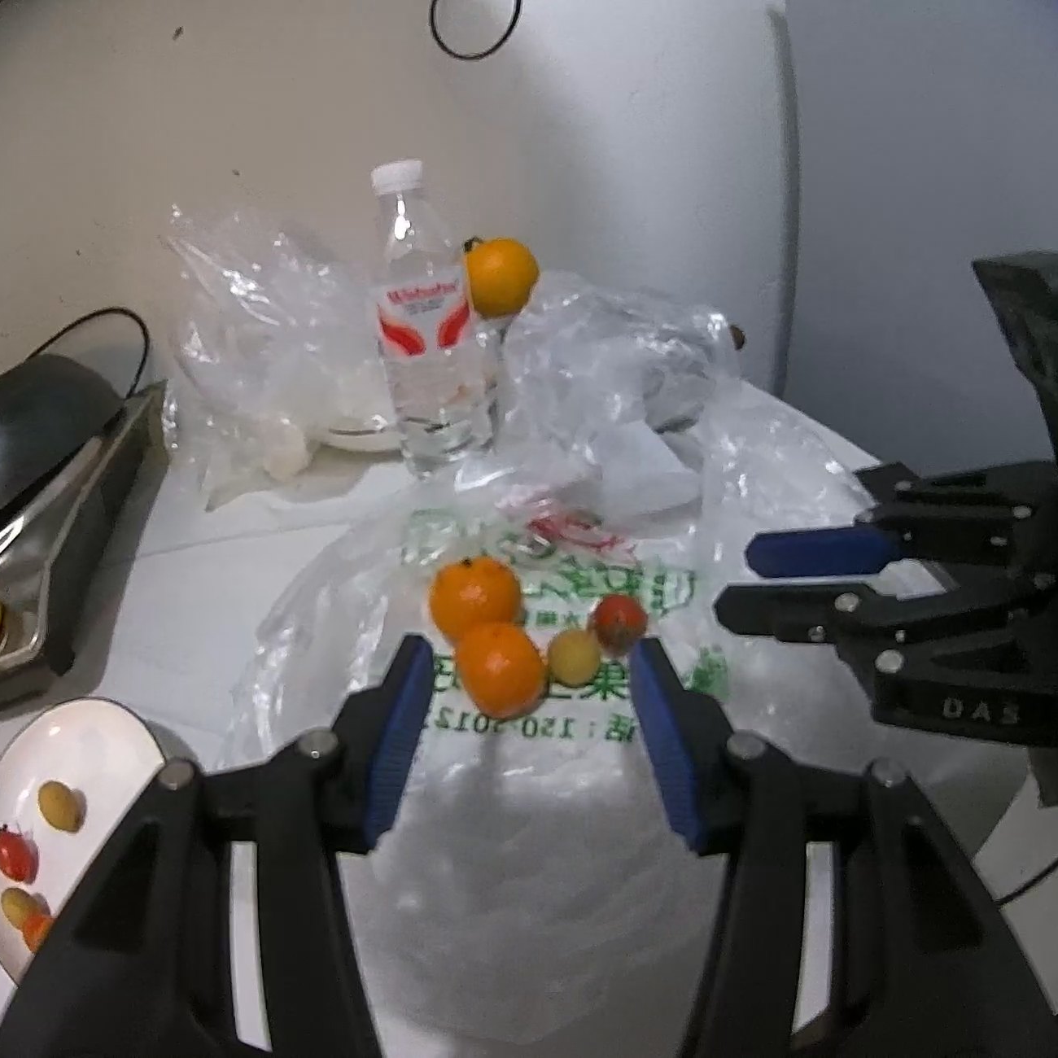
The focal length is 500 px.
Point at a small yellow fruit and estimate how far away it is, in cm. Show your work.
Position in the image: (575, 658)
Endpoints: (574, 627), (574, 688)
Size in pixels = 688 - 627 = 61 px
Physical size ≈ 2.7 cm
Depth = focal length * physical size / size in pixels = 500 * 2.7 / 61 = 22.1 cm
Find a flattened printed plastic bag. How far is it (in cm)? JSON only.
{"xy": [573, 733], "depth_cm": 20.0}
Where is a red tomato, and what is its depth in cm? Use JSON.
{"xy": [620, 622], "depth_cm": 22.1}
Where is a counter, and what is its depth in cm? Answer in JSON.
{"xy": [189, 586], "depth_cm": 29.3}
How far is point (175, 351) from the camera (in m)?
0.287
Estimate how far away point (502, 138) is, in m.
0.483
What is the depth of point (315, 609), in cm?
19.2
